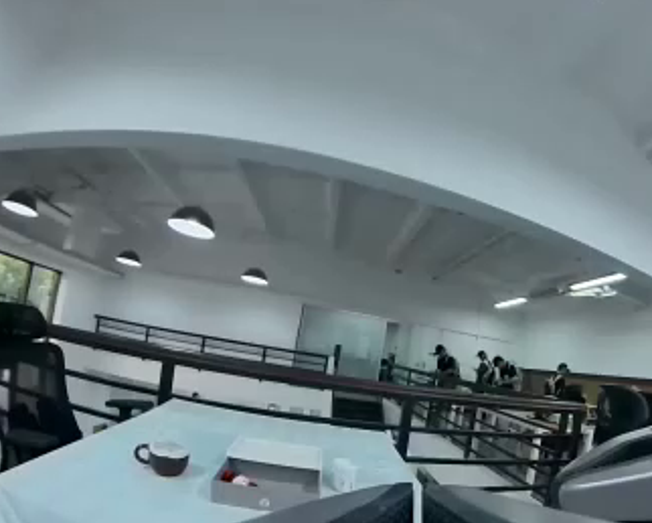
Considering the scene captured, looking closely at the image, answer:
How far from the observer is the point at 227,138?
5.871ft

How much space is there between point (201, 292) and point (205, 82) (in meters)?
5.757

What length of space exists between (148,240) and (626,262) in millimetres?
8337

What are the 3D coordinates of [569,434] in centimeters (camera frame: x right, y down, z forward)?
(165.5, 116.3, 142.5)

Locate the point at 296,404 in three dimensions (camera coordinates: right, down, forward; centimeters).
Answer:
(-68.0, 274.4, 567.8)

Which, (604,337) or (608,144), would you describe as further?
(604,337)

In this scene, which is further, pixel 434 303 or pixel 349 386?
pixel 434 303

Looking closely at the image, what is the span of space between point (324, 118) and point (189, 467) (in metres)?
1.806

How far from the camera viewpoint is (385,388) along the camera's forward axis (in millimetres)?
1495

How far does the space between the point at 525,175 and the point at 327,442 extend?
6.634 feet

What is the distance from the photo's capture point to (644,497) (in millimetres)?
70

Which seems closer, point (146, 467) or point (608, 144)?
point (146, 467)

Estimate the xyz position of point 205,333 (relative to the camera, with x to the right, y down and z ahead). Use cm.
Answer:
(-272.1, 149.5, 680.5)

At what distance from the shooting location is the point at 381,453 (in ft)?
3.342

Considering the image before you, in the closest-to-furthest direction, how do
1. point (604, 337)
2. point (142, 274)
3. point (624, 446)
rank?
point (624, 446) → point (604, 337) → point (142, 274)

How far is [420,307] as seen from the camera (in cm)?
625.3

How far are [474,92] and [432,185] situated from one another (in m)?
0.916

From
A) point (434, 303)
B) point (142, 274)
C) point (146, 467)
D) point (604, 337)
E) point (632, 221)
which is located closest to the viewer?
point (146, 467)

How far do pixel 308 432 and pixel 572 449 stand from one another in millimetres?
1856

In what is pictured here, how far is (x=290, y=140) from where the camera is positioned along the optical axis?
1783mm

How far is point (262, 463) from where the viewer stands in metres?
0.683

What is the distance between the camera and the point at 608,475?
3.62 inches

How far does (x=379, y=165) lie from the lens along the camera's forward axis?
175.1 centimetres
